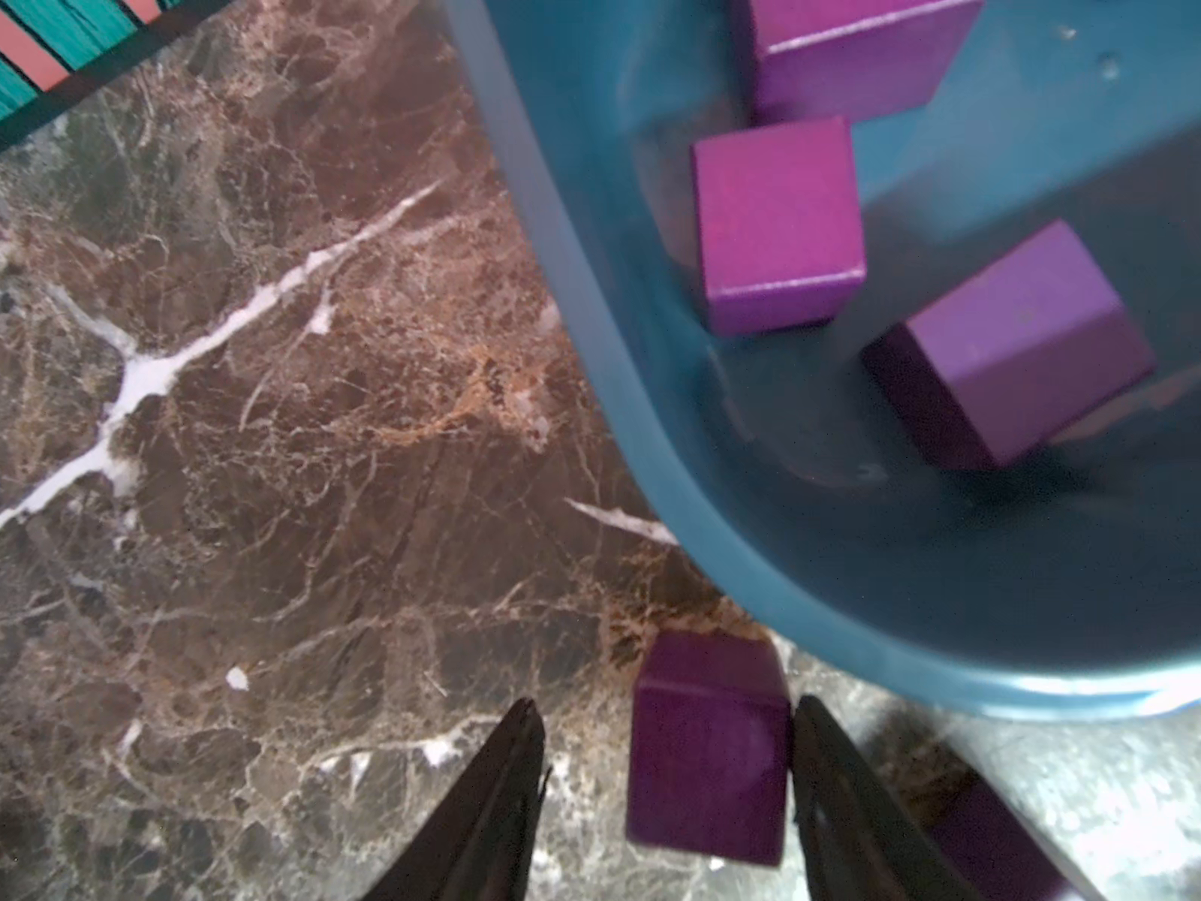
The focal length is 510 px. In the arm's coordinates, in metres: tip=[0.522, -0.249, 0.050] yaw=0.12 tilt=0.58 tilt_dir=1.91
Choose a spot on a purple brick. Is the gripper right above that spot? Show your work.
Purple brick: pixel (713, 708)
Where the gripper would land: (664, 722)
Error right in the picture ≈ 0.010 m
Error up in the picture ≈ 0.005 m
Picture right, in the arm's axes = (cos(yaw), sin(yaw)) = (cos(0.12), sin(0.12)) = (0.993, 0.120)
Picture up, in the arm's axes = (-sin(yaw), cos(yaw)) = (-0.120, 0.993)
Move = error right × picture right + error up × picture up = 0.010 × (0.993, 0.120) + 0.005 × (-0.120, 0.993) = (0.009, 0.006) m
New position = tip + move = (0.522, -0.249) + (0.009, 0.006) = (0.531, -0.243) m
Length of the move = √(0.009² + 0.006²) = 0.011 m
Lined up (within 0.02 m)? 0.011 < 0.02, so yes
